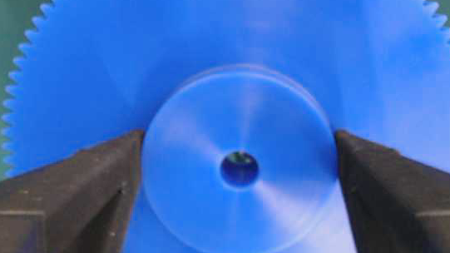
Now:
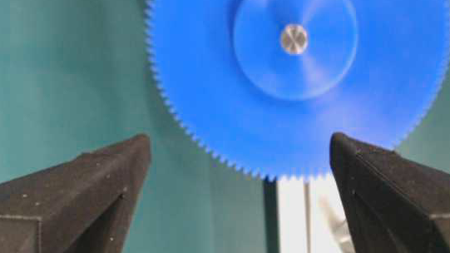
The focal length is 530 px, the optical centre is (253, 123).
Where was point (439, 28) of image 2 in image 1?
[437, 62]
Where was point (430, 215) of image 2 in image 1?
on the gripper
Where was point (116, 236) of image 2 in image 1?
on the gripper
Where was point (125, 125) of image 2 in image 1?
hidden
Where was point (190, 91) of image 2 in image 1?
hidden
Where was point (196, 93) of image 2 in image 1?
hidden
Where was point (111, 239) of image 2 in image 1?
on the gripper
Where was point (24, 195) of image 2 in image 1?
on the gripper
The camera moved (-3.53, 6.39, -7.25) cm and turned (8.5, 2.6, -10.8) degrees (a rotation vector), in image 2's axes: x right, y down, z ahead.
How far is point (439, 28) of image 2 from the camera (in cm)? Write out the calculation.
Match in image 1: (437, 62)
Lens distortion: small
With the camera's turn undone = (437, 62) rotated by (-8.5, -2.6, 10.8) degrees = (411, 173)
Disparity in y = 173 - 28 = 145 px
Pixels from centre = 173 - 123 = 50 px
Depth = (focal length · move down - pixels from centre · move ahead) / disparity = (530 · 6.39 - 50 · (-7.25)) / 145 = (3386.7 - (-362.5)) / 145 = 3749.2 / 145 = 25.9 cm
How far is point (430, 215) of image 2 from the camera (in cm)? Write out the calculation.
Match in image 1: it moves with the camera, so can't triangulate
Depth by eye ≈ 9.7 cm
